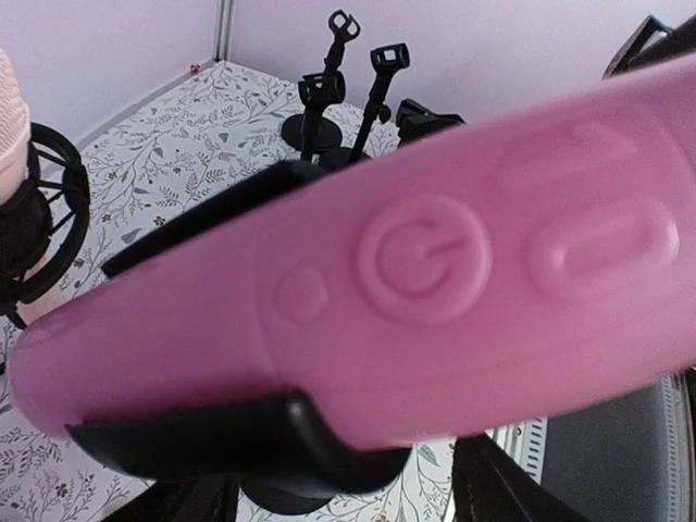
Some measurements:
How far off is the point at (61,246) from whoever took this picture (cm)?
Approximately 11.8 centimeters.
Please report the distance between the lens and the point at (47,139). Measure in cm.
Approximately 13.0 centimeters.
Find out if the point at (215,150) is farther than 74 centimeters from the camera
No.
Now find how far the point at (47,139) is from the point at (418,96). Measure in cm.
Approximately 76.2 centimeters.
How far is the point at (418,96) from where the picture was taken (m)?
Approximately 0.761 meters.
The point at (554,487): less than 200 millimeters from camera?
No.
